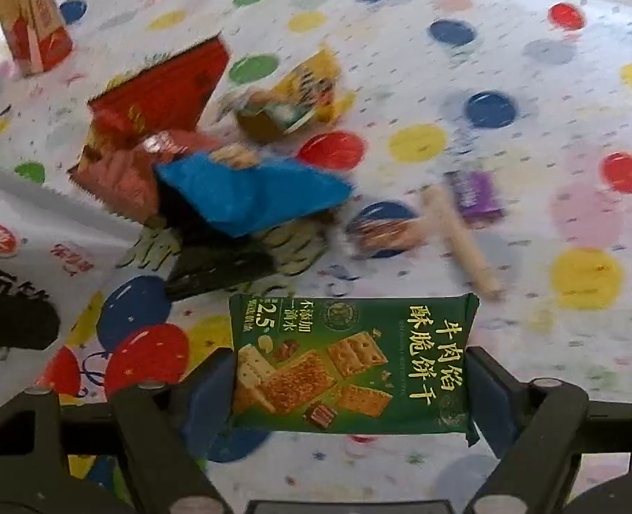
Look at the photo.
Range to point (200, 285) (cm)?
Approx. 24.7 centimeters

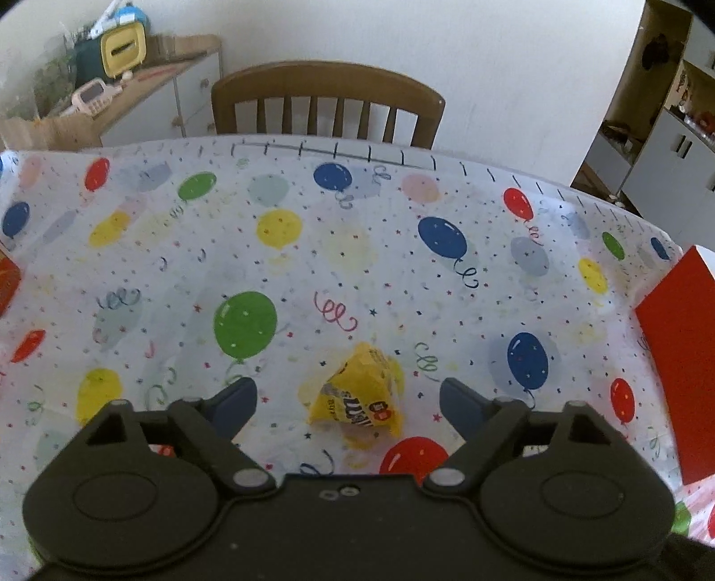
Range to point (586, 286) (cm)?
Approx. 27.2 centimeters

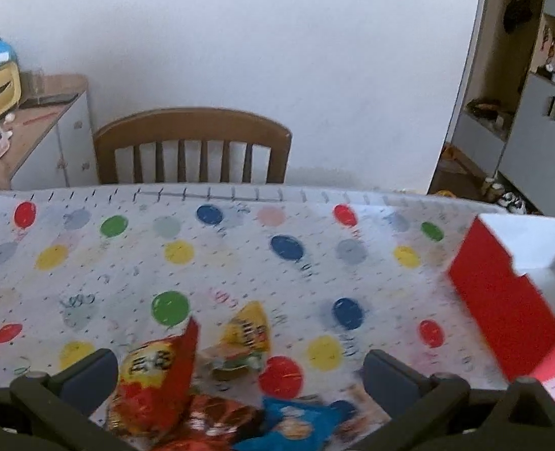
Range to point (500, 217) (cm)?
Approx. 46.3 centimeters

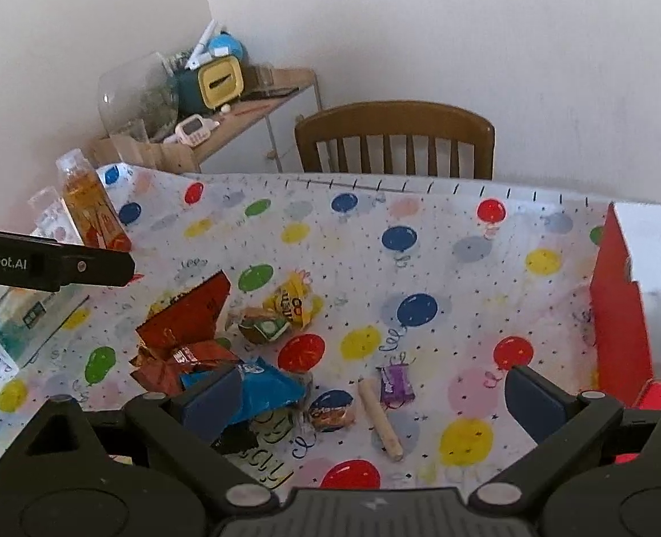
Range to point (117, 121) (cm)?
Approx. 88.0 centimeters

